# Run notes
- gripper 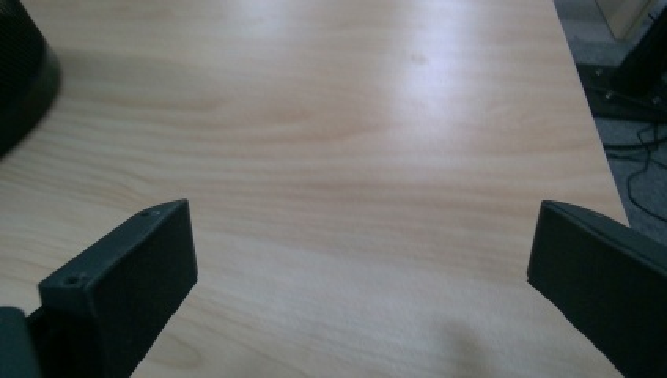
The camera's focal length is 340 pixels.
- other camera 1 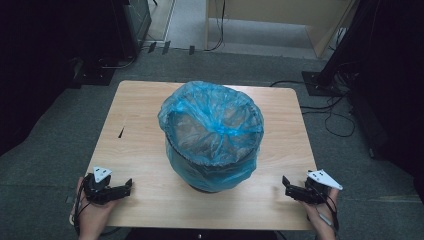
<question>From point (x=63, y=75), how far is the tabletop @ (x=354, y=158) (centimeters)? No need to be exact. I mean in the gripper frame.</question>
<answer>Approx. 20 cm</answer>
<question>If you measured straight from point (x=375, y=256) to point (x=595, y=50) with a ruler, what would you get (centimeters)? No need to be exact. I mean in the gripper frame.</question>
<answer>Approx. 173 cm</answer>
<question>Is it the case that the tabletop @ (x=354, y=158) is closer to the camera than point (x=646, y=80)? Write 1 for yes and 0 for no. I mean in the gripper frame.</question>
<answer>1</answer>
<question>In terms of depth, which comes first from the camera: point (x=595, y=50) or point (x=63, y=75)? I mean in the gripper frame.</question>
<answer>Point (x=63, y=75)</answer>
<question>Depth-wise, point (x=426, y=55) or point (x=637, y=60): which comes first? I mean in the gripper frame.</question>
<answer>Point (x=426, y=55)</answer>
